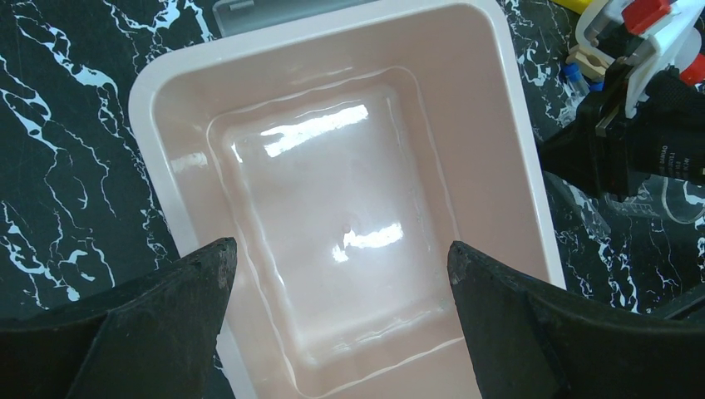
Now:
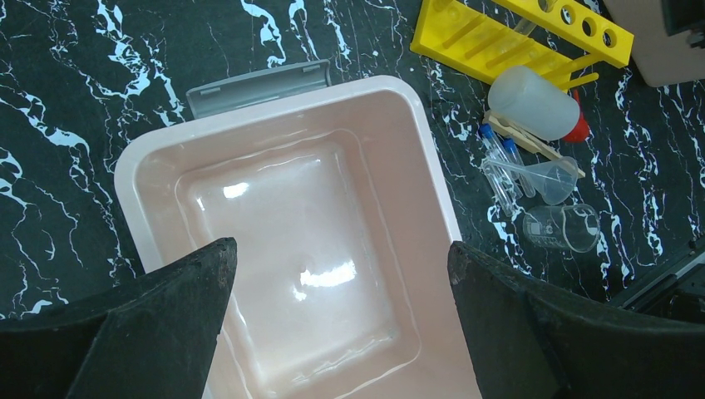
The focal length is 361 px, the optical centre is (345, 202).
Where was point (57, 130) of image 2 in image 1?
[84, 68]
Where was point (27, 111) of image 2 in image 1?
[51, 46]
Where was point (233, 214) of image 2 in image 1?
[272, 166]
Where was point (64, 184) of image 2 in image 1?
[93, 128]
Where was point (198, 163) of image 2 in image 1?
[231, 102]
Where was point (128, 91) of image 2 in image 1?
[156, 23]
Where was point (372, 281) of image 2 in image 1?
[425, 246]
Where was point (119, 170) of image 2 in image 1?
[134, 103]
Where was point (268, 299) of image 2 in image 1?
[308, 260]
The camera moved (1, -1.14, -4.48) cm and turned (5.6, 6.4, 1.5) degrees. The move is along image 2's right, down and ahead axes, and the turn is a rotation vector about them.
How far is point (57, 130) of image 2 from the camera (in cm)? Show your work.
Same point in image 1: (84, 68)
Lens distortion: small
Without the rotation = (84, 68) rotated by (-5.6, -6.4, -1.5) degrees = (24, 104)
Shift in x = 24 - 57 = -33 px
Pixels from centre = 24 - 345 = -321 px
Depth = (focal length · move right - pixels from centre · move ahead) / shift = (361 · 1 - (-321) · (-4.48)) / (-33) = (361 - 1438.08) / (-33) = -1077.08 / (-33) = 32.6 cm
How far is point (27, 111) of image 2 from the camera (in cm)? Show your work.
Same point in image 1: (51, 46)
Lens distortion: small
Without the rotation = (51, 46) rotated by (-5.6, -6.4, -1.5) degrees = (-14, 81)
Shift in x = -14 - 27 = -41 px
Pixels from centre = -14 - 345 = -359 px
Depth = (focal length · move right - pixels from centre · move ahead) / shift = (361 · 1 - (-359) · (-4.48)) / (-41) = (361 - 1608.32) / (-41) = -1247.32 / (-41) = 30.4 cm
